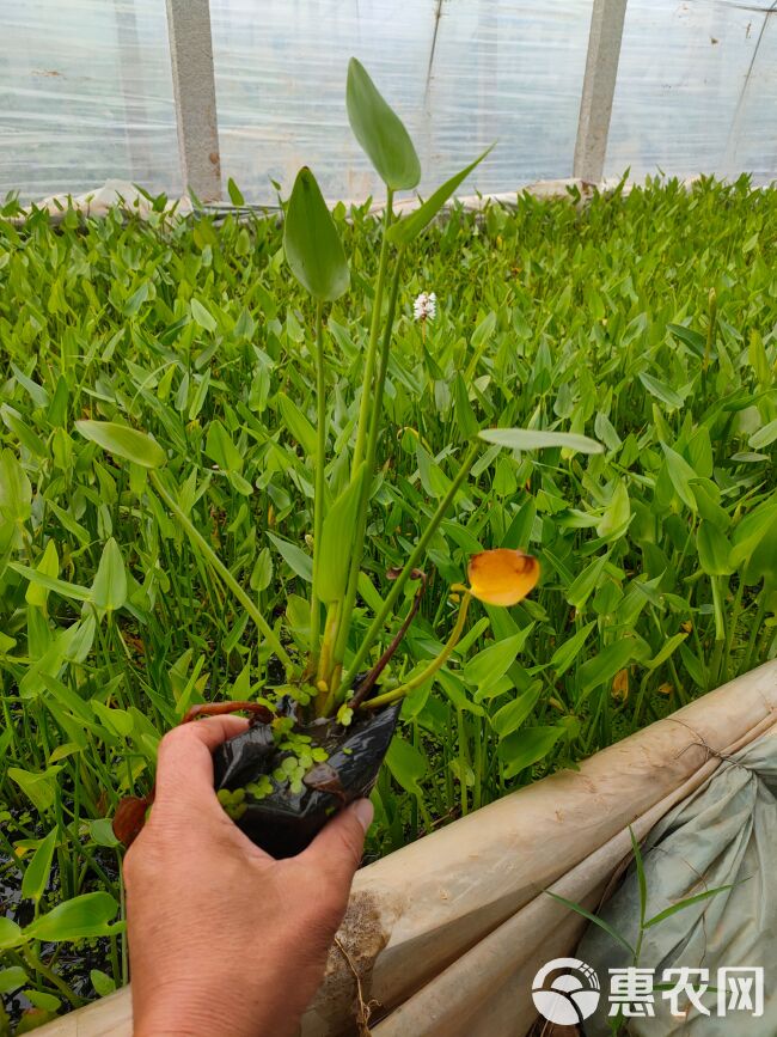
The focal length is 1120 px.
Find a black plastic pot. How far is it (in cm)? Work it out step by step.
Location: (325, 781)
Opposite edges: (237, 819), (392, 733)
Size in pixels = √((392 - 237)² + (819 - 733)²) = 177 px
Physical size ≈ 9.4 cm
Depth = focal length × physical size / size in pixels = 1120 × 9.4 / 177 = 59.5 cm
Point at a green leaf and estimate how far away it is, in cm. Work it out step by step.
Location: (337, 542)
Opposite edges: (324, 603), (362, 462)
Size in pixels = √((362 - 324)² + (603 - 462)²) = 146 px
Physical size ≈ 7.9 cm
Depth = focal length × physical size / size in pixels = 1120 × 7.9 / 146 = 60.6 cm
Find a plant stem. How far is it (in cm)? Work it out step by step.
Location: (368, 475)
Opposite edges: (340, 662), (401, 249)
Size in pixels = √((401 - 340)² + (662 - 249)²) = 417 px
Physical size ≈ 23.7 cm
Depth = focal length × physical size / size in pixels = 1120 × 23.7 / 417 = 63.7 cm
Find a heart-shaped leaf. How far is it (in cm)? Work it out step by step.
Location: (313, 242)
Opposite edges: (299, 171), (328, 300)
Size in pixels = √((328 - 299)² + (300 - 171)²) = 132 px
Physical size ≈ 7.3 cm
Depth = focal length × physical size / size in pixels = 1120 × 7.3 / 132 = 61.9 cm
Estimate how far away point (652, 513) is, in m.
0.874
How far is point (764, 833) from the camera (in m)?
0.767
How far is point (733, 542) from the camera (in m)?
0.808
